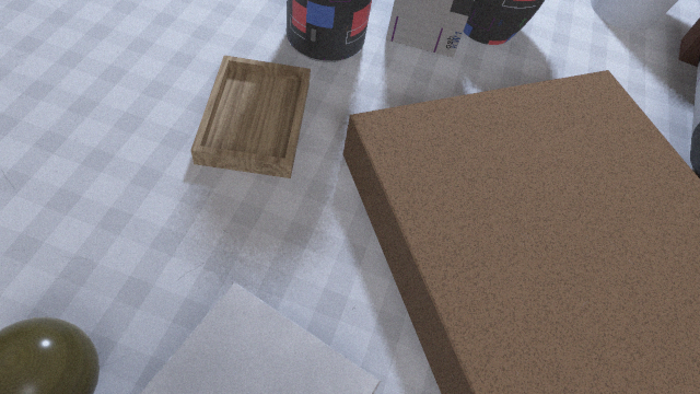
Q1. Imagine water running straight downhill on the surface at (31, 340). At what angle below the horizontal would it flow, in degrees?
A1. 23°

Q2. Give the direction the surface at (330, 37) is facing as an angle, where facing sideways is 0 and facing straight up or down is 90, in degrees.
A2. 0°

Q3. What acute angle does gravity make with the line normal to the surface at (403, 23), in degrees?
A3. 90°

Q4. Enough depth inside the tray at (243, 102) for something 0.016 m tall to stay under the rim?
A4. no

